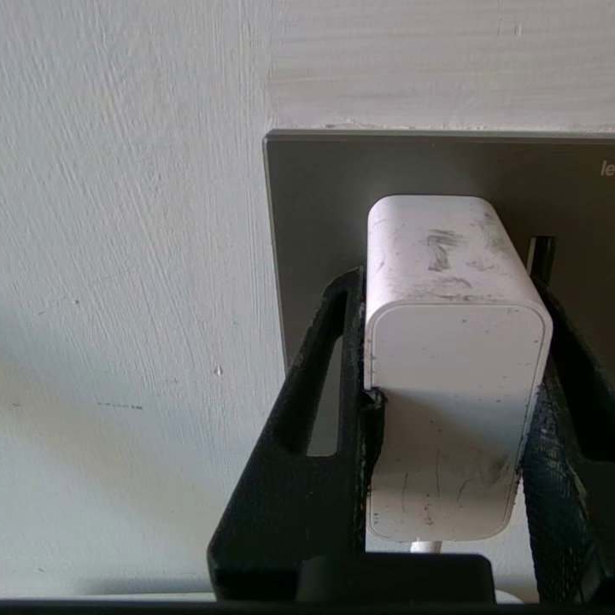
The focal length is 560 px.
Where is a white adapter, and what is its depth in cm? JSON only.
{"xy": [458, 319], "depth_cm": 9.1}
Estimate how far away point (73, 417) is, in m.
0.171
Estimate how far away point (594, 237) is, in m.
0.129
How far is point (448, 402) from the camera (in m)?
0.100
